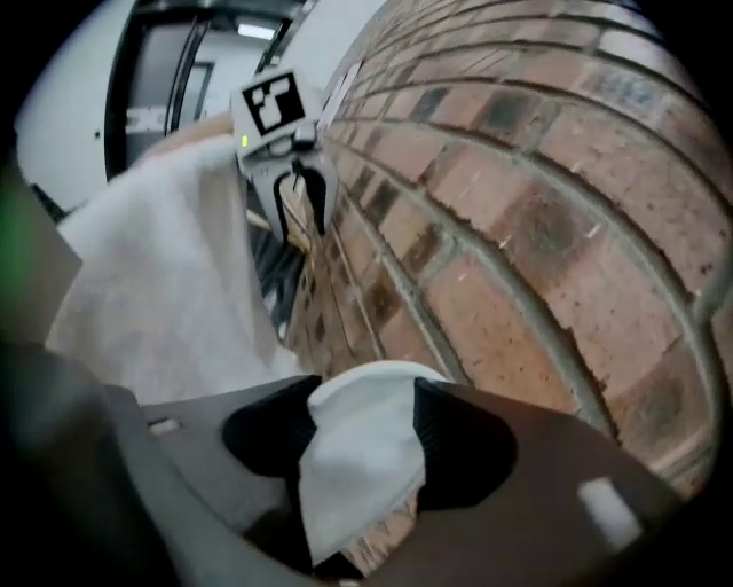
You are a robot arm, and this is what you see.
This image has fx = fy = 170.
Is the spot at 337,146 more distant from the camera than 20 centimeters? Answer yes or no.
yes

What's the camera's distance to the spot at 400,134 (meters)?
around 0.155 meters

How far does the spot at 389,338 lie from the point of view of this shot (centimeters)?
around 15.3 centimeters

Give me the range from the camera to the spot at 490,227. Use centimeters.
around 8.5 centimeters

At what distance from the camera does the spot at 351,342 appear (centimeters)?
around 21.1 centimeters

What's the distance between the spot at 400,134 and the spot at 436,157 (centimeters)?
around 8.0 centimeters

